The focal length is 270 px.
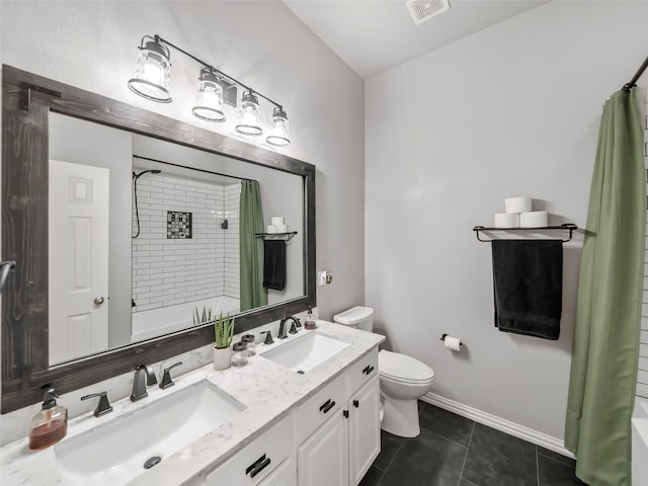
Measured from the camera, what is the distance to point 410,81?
2.28m

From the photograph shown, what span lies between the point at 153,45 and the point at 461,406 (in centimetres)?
285

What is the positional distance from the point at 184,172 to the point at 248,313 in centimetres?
79

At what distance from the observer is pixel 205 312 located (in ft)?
4.29

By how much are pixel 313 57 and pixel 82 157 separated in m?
1.66

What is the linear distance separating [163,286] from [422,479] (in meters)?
1.77

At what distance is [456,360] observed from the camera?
2090 millimetres

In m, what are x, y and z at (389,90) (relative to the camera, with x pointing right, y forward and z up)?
(0.59, 2.39, 1.37)

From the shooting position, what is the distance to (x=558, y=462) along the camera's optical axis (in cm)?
163

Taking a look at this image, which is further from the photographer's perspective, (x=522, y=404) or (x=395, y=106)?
(x=395, y=106)

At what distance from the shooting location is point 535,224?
164 centimetres

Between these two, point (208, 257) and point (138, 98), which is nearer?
point (138, 98)

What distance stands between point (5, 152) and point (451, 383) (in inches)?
108

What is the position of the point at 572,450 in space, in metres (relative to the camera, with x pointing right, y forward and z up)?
(1.45, 1.55, -1.21)

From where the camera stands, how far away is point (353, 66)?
2344mm

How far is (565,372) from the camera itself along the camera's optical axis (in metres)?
1.69

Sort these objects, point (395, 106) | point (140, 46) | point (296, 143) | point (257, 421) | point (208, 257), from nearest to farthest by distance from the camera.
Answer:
point (257, 421), point (140, 46), point (208, 257), point (296, 143), point (395, 106)

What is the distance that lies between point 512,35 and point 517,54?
14cm

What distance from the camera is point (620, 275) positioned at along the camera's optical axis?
4.49ft

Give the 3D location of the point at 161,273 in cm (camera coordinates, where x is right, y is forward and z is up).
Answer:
(-72, 118, -14)

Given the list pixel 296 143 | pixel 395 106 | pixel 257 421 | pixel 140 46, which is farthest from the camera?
pixel 395 106

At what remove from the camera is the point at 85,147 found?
0.94 metres

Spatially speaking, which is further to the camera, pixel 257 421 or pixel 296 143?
pixel 296 143
